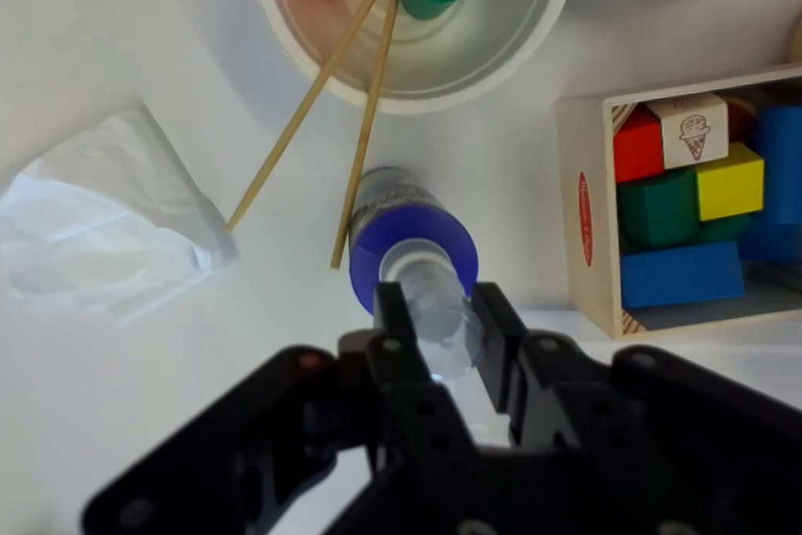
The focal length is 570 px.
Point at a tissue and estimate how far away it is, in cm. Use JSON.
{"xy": [113, 238], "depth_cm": 34.8}
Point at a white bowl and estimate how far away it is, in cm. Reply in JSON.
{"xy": [456, 52], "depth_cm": 32.0}
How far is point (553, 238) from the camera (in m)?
0.361
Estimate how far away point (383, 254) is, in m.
0.222
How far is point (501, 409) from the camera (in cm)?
14.2
